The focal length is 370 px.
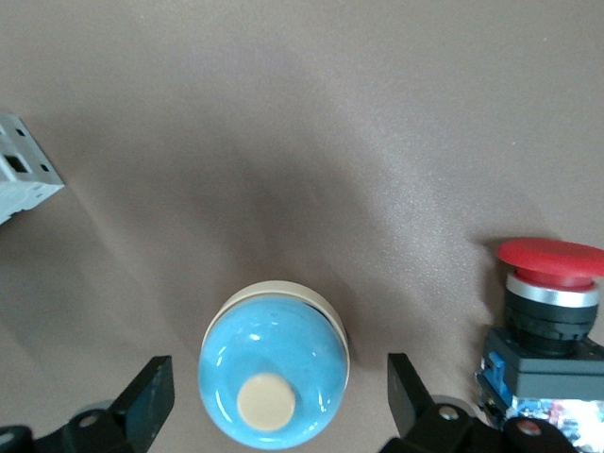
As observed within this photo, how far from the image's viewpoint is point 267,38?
146 millimetres

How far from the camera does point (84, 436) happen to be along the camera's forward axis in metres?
0.097

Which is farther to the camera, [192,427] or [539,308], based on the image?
[192,427]

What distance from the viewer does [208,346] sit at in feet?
0.443

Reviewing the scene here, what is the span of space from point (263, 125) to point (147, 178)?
0.055 meters

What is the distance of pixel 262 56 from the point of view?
0.147 metres

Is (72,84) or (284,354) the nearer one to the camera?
(284,354)

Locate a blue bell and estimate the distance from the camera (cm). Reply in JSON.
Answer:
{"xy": [274, 368], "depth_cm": 12.5}

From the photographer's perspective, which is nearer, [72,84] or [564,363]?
[564,363]

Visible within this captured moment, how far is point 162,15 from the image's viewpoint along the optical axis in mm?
147

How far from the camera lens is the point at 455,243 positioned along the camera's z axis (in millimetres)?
153

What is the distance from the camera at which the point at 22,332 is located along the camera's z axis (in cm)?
16.8

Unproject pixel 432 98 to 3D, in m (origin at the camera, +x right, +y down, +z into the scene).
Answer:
(0.052, -0.052, 0.147)

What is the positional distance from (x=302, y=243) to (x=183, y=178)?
0.189 ft

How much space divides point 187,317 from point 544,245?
5.84 inches

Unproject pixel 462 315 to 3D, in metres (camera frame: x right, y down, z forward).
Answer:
(0.068, 0.038, 0.156)

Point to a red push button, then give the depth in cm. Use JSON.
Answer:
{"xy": [547, 301], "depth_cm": 12.5}

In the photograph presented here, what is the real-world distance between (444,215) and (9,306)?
19.9 cm

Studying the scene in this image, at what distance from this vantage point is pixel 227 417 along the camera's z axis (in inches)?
5.06
